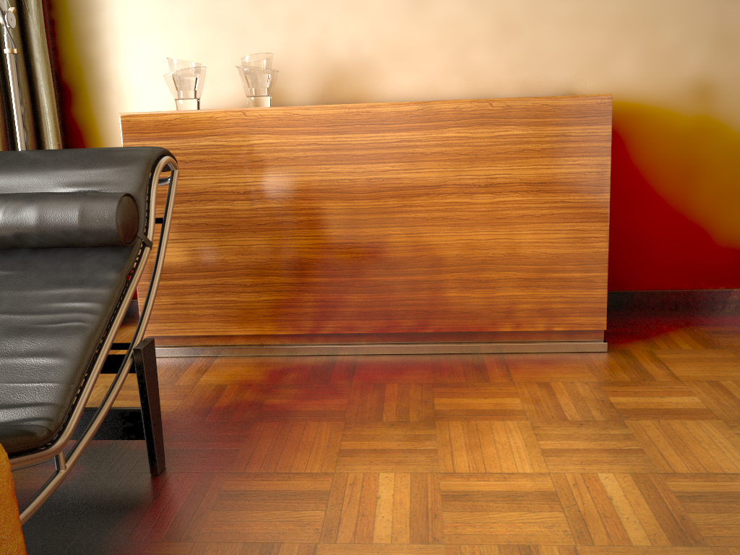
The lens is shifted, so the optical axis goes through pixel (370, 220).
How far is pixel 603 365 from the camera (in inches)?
84.5

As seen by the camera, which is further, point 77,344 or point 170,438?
point 170,438

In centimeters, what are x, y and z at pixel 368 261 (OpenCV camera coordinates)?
(0, 15, 225)

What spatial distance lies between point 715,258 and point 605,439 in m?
1.29

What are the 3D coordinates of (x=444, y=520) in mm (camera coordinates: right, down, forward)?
(159, 645, 1369)

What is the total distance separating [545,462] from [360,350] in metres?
0.88

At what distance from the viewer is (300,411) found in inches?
74.6

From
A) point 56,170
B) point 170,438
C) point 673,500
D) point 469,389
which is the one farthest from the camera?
point 469,389

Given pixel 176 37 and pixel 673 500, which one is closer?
pixel 673 500

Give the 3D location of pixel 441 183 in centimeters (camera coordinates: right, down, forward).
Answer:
(24, -13, 218)

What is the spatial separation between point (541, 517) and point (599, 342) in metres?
1.02

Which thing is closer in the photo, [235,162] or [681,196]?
[235,162]

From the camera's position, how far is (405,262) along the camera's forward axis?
224 centimetres

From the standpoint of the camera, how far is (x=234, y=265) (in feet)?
7.48

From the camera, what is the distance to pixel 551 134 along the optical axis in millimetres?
2130

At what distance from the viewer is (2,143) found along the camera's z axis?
7.67 feet

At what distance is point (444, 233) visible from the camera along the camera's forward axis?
2.21 m

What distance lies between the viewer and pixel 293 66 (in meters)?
2.58

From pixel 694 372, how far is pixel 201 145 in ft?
5.91

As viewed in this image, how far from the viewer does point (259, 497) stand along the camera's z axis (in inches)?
58.2

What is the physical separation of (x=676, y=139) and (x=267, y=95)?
1.61 metres

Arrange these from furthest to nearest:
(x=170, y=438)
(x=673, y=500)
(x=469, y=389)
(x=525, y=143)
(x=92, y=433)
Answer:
(x=525, y=143) → (x=469, y=389) → (x=170, y=438) → (x=673, y=500) → (x=92, y=433)

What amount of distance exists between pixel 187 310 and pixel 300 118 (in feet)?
2.66
